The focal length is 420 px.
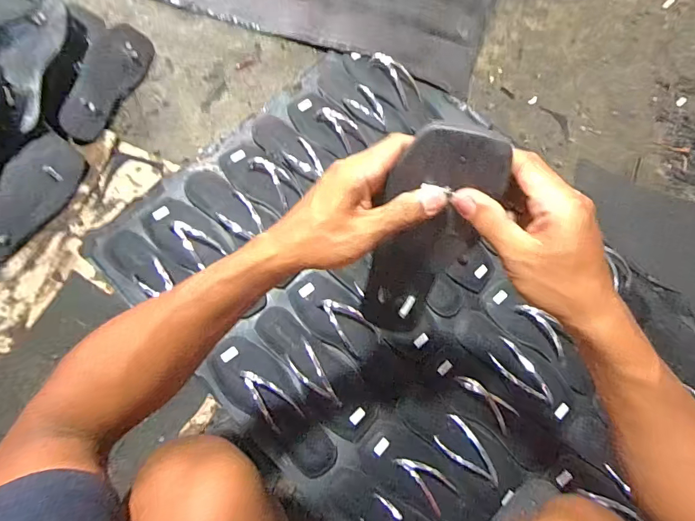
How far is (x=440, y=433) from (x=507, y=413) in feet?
0.37

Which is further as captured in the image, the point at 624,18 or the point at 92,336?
the point at 624,18

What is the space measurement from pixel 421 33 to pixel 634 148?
49.7 centimetres

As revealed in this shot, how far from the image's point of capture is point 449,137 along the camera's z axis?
28.8 centimetres

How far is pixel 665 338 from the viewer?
732mm

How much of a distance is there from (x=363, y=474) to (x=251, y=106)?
677mm

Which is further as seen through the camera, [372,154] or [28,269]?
[28,269]

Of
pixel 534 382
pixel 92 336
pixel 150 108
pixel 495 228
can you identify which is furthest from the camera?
pixel 150 108

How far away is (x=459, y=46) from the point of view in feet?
2.82

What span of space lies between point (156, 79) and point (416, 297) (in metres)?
0.71

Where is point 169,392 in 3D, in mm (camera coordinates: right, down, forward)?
(-145, 108, 351)

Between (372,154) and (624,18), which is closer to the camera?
(372,154)

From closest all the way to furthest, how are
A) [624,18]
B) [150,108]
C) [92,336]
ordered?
[92,336], [150,108], [624,18]

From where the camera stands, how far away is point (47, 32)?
2.295ft

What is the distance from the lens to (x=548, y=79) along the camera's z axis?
0.85 m

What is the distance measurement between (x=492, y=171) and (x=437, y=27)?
2.319ft

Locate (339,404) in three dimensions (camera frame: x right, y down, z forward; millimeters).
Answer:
(-11, 222, 647)

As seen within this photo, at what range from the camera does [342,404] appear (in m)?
0.66

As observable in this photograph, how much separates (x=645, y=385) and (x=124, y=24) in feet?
3.21

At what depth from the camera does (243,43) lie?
841mm

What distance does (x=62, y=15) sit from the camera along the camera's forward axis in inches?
28.06

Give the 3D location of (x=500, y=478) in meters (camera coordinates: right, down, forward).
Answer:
(0.242, 0.343, 0.653)

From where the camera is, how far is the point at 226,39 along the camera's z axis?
2.752 ft
